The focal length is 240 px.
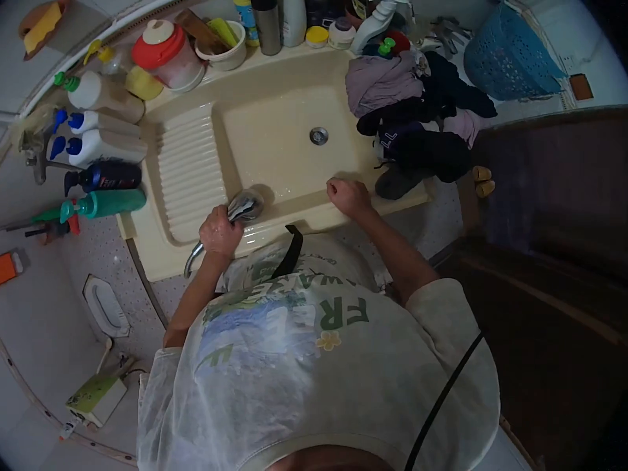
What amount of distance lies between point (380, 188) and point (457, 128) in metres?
0.39

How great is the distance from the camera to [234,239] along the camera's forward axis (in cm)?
53.5

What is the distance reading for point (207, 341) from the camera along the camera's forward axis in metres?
0.24

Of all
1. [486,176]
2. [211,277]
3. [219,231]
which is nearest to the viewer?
[211,277]

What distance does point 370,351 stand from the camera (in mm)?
210

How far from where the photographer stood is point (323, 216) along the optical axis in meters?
0.57

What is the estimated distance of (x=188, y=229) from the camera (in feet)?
1.83

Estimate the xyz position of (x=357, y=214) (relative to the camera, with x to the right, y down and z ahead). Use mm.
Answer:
(94, -44, 511)

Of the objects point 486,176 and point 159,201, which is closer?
point 159,201

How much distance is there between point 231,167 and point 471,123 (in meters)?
0.78

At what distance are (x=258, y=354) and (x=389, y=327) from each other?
139 mm

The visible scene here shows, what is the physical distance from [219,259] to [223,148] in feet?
1.21

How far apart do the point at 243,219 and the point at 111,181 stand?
342mm

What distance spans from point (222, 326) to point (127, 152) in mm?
479

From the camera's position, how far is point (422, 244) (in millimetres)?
1410

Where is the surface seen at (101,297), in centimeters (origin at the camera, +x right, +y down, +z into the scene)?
(-146.5, 45.4, 114.8)

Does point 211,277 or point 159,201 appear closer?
point 211,277

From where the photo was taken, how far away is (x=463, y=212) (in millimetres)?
1323

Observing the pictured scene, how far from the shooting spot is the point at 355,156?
74.0 centimetres

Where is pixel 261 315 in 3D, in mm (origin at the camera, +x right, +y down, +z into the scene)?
(-58, 92, 260)

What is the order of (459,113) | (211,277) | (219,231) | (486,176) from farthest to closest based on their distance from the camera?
1. (486,176)
2. (459,113)
3. (219,231)
4. (211,277)

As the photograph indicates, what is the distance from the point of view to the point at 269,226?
575 millimetres

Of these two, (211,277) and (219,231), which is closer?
(211,277)
